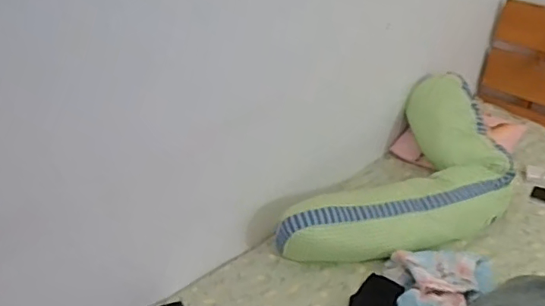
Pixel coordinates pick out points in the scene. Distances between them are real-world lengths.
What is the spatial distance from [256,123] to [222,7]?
31.2 centimetres

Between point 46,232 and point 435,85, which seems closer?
point 46,232

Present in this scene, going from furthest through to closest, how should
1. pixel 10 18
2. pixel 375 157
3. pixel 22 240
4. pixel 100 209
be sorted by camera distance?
pixel 375 157, pixel 100 209, pixel 22 240, pixel 10 18

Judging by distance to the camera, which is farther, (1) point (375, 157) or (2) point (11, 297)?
(1) point (375, 157)

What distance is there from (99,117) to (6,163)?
0.652 feet

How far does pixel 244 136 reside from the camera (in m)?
1.289

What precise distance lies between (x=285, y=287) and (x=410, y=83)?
0.795m

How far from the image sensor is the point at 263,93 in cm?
126.8

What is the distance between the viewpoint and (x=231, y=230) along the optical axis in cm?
130.3

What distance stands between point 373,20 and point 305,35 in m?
0.239

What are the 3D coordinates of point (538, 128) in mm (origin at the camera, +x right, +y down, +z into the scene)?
(937, -87, 1873)

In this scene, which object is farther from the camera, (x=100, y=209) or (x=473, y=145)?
(x=473, y=145)

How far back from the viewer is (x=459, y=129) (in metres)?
1.524

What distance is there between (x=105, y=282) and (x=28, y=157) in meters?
0.396

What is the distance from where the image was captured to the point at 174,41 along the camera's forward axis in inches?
40.56

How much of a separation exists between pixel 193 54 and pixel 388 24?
0.644m

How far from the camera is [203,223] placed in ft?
4.087

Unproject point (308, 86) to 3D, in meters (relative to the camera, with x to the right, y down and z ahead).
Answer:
(0.092, -0.170, 1.362)

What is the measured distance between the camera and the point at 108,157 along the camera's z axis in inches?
38.42

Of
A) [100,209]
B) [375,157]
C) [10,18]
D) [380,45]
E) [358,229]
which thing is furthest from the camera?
[375,157]

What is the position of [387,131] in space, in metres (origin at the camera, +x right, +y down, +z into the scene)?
(0.365, -0.069, 1.689)

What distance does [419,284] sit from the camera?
3.791 feet

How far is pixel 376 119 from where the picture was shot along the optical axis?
1.607 m
